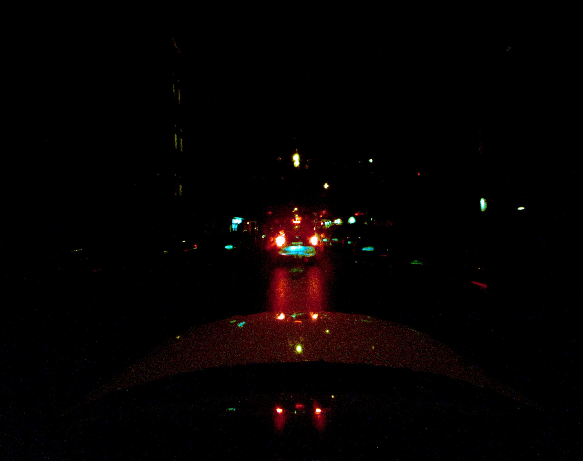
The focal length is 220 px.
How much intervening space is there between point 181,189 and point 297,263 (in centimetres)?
1168

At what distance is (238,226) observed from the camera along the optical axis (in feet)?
98.6

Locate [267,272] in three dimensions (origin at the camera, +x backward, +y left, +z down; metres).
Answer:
(-7.85, 0.99, 1.53)

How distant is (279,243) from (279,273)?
104 inches

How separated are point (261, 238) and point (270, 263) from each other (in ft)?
64.2

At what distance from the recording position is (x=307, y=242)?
997cm

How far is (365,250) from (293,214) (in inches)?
148

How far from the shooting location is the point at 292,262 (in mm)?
9891

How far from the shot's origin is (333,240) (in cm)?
1394

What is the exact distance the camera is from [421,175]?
2045 cm

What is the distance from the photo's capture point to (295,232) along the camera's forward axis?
9984 mm

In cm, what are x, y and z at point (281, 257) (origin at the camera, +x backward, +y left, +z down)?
(-995, 62, 128)

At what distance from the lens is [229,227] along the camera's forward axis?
82.9 feet

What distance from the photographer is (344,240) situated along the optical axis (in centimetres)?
1108

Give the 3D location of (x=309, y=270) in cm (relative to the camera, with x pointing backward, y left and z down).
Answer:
(-809, -52, 150)

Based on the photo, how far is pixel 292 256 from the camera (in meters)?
9.86

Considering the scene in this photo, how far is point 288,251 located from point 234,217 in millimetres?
16486
